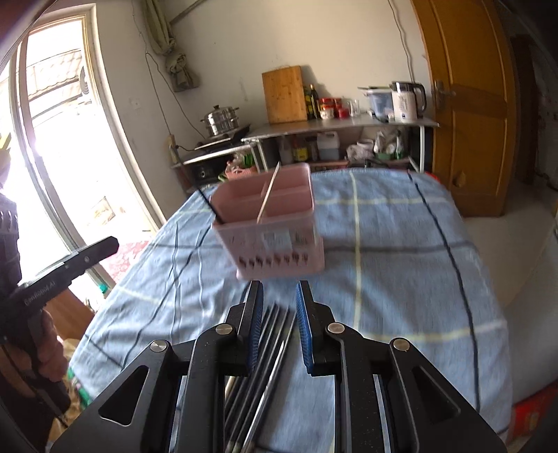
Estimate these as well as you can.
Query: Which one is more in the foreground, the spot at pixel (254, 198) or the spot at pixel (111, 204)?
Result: the spot at pixel (254, 198)
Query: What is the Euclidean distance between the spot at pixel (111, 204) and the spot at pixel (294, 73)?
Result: 3.80 m
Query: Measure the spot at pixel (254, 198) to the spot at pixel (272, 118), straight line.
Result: 1.44 m
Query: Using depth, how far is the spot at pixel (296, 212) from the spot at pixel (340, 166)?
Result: 1.33 m
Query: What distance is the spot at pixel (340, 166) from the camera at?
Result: 1.48 m
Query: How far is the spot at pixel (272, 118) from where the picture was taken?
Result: 1.48 m
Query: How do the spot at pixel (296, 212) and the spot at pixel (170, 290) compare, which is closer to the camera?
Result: the spot at pixel (296, 212)
